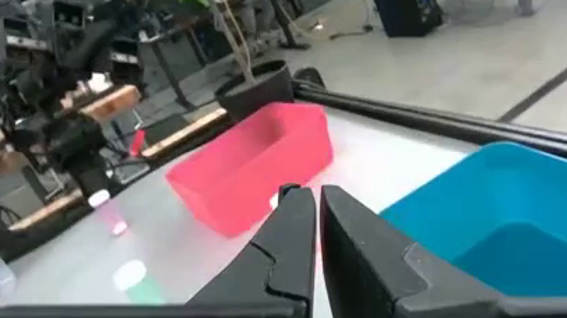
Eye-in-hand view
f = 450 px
To reach the teal bin at (555,228), the pink bin at (273,151) would have to move horizontally in the image, toward the right.
Gripper direction (vertical, image) to get away from the teal bin at (555,228): up.
In this shot, the vertical image direction of the pink bin at (273,151) with respect to the teal bin at (555,228) is up.
